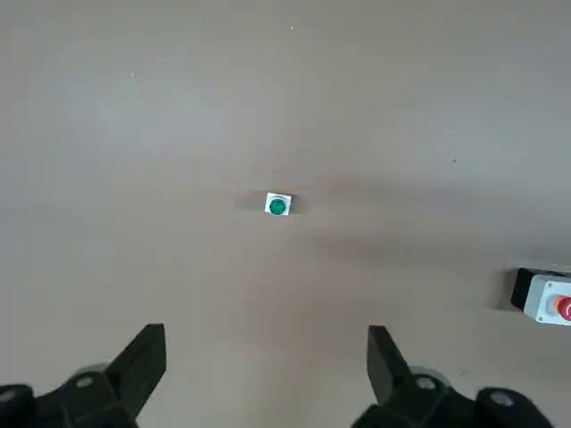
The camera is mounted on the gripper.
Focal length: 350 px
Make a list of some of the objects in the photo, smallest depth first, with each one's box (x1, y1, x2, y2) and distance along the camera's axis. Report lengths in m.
- white cube: [265, 193, 292, 217], 0.509 m
- emergency stop button box: [510, 268, 571, 326], 0.545 m

